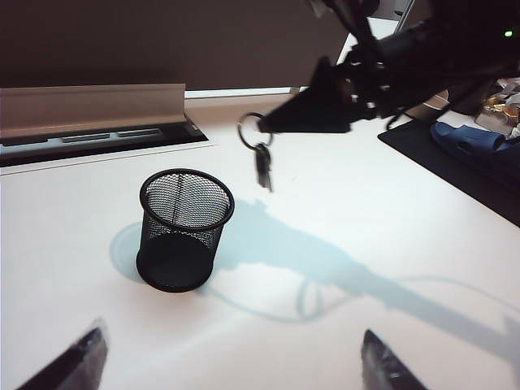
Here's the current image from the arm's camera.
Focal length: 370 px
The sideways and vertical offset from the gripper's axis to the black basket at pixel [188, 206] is 8.0cm to the left and 12.9cm down.
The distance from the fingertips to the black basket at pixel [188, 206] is 32.3cm.
